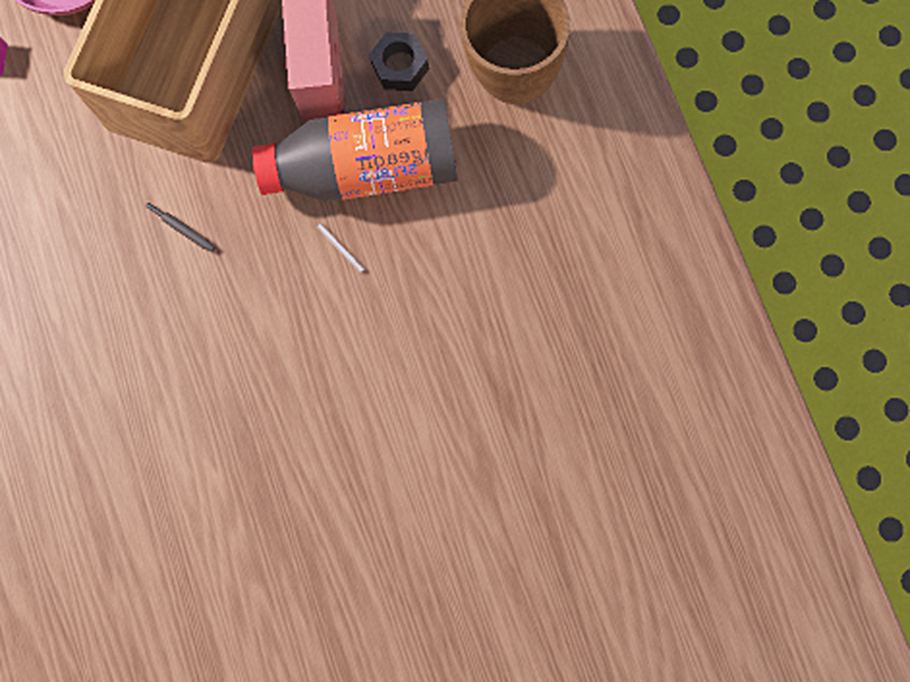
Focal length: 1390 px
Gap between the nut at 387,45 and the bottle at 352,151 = 2.1 cm
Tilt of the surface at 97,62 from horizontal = 90°
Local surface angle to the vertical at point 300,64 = 90°
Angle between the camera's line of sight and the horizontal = 77°
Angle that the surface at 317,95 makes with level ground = 89°
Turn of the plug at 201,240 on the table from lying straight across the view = 35°
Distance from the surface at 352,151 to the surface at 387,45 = 9.0 cm
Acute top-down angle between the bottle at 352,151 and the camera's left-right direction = 9°
